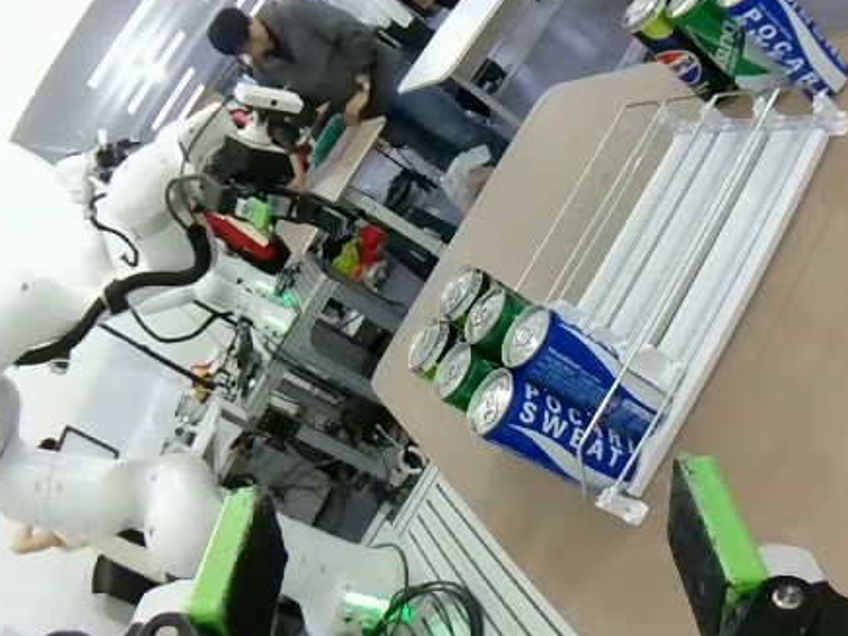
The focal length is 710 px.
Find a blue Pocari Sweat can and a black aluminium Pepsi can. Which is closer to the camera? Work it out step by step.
Blue Pocari Sweat can: at (551, 354), depth ≈ 48.4 cm
Black aluminium Pepsi can: at (646, 20), depth ≈ 64.8 cm
Depths: 48.4 < 64.8
Closer to the camera: blue Pocari Sweat can
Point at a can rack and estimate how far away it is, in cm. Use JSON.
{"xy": [668, 292], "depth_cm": 61.9}
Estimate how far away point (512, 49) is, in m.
4.691
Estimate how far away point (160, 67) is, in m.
4.114
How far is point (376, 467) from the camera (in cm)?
274.6
